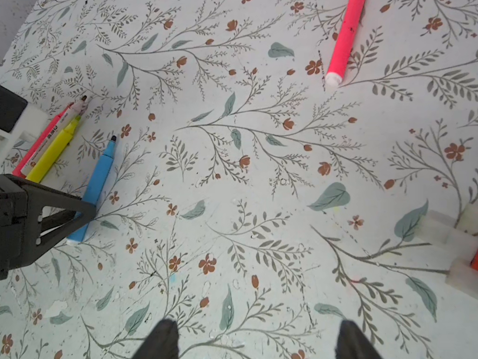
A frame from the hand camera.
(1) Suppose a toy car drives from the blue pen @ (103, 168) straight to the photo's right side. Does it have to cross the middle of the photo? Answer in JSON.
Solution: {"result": "yes"}
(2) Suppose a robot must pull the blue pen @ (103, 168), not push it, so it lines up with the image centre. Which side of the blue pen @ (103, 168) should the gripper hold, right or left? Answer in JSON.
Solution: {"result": "right"}
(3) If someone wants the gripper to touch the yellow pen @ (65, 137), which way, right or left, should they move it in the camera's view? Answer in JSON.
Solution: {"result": "left"}
